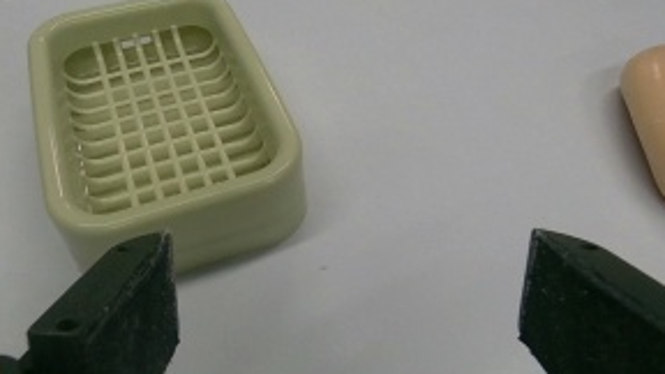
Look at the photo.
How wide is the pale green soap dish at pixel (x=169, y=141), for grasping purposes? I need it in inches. 3.3 in.
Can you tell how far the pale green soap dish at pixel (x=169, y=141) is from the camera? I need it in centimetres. 18.9 cm.
